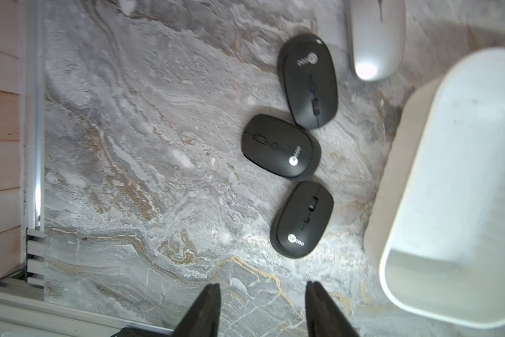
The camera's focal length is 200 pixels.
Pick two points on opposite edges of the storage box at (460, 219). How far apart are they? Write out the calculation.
Physical size ≈ 24.2 cm
Edge pixels: (460, 60), (460, 324)
Apparent size = 324 - 60 = 264 px
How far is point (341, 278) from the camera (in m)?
0.278
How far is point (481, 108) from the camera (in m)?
0.234
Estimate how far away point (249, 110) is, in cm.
25.1
